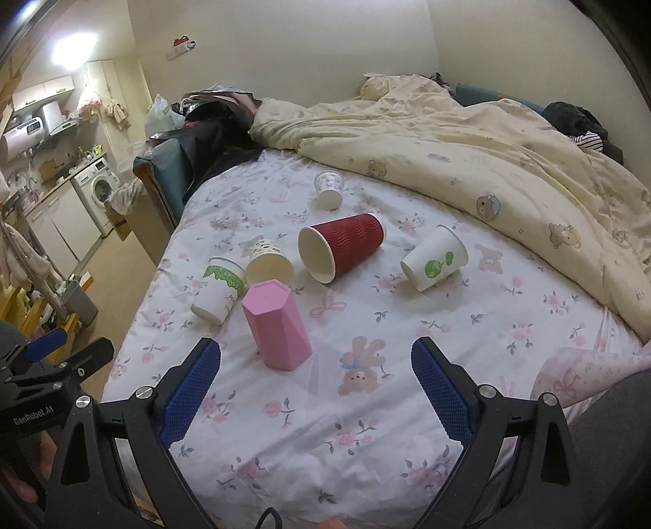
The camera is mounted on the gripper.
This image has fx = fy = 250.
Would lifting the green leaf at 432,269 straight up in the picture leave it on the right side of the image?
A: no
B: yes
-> B: yes
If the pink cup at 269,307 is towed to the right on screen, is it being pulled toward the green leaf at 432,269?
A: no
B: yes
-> B: yes
